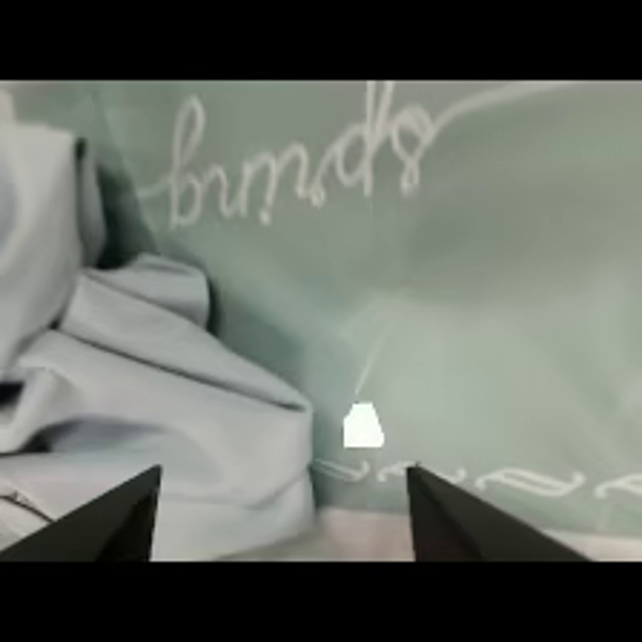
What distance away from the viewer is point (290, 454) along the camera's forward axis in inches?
9.42

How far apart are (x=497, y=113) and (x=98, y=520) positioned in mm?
140

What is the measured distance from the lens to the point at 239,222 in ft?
0.736

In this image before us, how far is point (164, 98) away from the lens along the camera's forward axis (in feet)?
0.703

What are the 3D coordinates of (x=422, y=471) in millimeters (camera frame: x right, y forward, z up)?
(42, 191, -33)

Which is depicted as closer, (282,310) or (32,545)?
(32,545)

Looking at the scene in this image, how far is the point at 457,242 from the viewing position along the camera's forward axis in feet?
0.621

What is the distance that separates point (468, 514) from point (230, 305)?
0.123 m

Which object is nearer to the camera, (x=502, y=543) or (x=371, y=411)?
(x=502, y=543)

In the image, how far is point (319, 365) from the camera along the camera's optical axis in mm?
239

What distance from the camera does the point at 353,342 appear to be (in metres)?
0.226

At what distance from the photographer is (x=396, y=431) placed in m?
0.236

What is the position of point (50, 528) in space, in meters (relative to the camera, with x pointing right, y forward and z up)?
(-0.051, 0.146, -0.038)

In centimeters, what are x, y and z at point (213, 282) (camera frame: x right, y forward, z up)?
(-2.4, 24.4, 2.8)

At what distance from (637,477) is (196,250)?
0.163 metres

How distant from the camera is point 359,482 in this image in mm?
259

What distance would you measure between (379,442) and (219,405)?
0.061m

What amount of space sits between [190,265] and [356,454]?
96mm

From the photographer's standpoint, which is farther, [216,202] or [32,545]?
[216,202]

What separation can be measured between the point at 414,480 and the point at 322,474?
83 mm

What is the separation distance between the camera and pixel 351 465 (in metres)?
0.256
